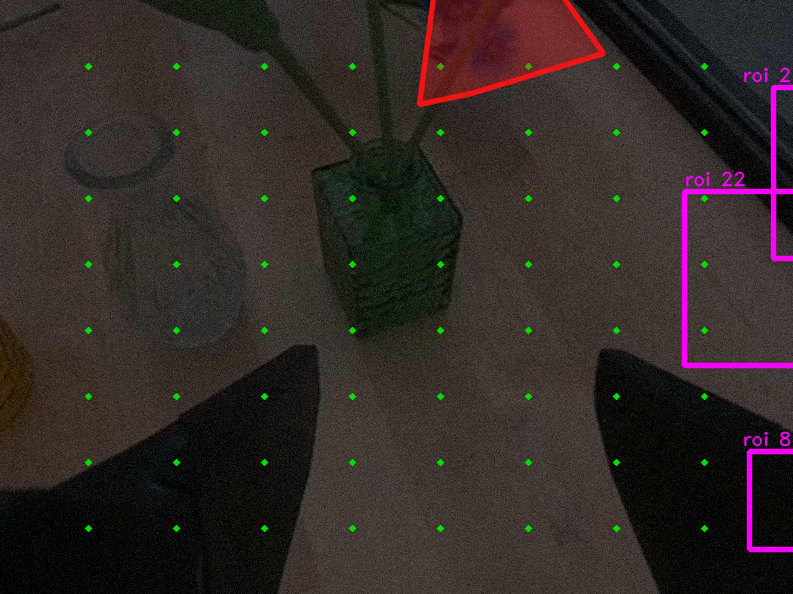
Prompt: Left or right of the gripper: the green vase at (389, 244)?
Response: left

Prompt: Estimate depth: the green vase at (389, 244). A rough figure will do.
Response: 247 millimetres

